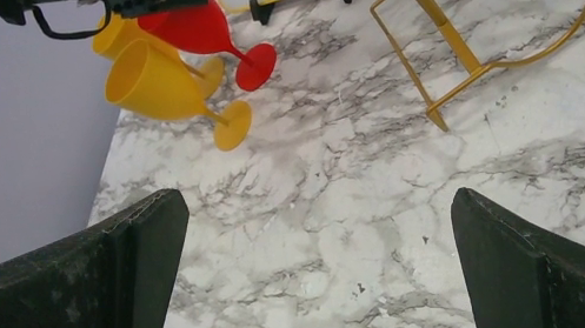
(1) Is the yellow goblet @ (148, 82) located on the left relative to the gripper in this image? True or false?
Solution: True
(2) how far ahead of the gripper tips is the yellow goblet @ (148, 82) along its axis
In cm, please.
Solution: 29.6 cm
